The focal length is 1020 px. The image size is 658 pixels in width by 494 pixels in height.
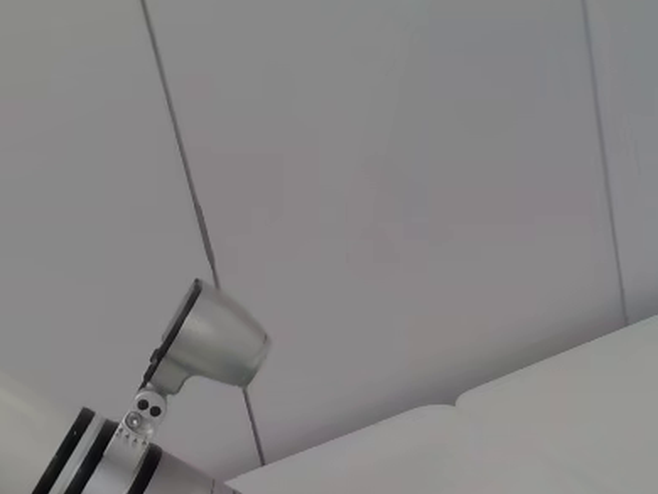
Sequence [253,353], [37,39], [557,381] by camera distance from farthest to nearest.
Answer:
1. [557,381]
2. [37,39]
3. [253,353]

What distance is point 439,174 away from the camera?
2.952 ft

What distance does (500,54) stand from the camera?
2.949 ft

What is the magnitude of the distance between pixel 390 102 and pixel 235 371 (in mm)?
423

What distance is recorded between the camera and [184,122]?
79.7cm

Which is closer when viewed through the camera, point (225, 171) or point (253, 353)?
point (253, 353)

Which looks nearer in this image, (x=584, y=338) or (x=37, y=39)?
(x=37, y=39)

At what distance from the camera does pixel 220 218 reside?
825 mm

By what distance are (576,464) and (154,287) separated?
0.354 metres

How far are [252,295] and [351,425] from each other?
0.530ft

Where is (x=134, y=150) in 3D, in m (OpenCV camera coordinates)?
(-0.149, -0.073, 0.786)

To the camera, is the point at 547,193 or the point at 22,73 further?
the point at 547,193

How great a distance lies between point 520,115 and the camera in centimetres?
92.2

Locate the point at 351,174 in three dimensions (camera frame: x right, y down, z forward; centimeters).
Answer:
(1.9, -6.1, 86.5)

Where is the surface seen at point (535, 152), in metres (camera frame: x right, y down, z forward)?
(0.189, -0.086, 0.938)

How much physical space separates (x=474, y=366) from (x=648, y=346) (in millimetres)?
160

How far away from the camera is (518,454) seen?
31.34 inches

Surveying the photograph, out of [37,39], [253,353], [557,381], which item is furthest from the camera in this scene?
[557,381]

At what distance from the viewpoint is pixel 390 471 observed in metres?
0.811

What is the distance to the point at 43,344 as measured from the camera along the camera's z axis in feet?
2.587

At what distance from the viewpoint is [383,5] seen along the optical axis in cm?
84.5

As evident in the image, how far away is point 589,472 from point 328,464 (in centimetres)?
21.6

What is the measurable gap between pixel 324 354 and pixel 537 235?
0.774ft
